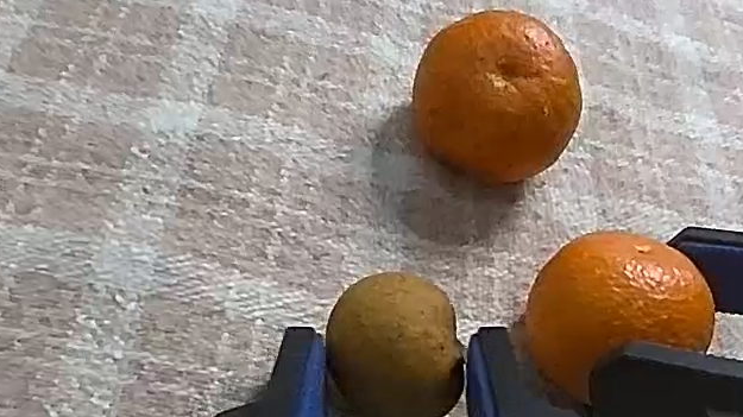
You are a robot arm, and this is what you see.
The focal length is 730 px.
Q: Measuring x from the photo's centre, increasing to the left, is the big round orange @ column 493, row 88's horizontal error negative or positive?
(1) negative (2) positive
A: 1
Q: Would nudging the camera leftward bring the big round orange @ column 493, row 88 closer to the middle of the view?
(1) yes (2) no
A: 2
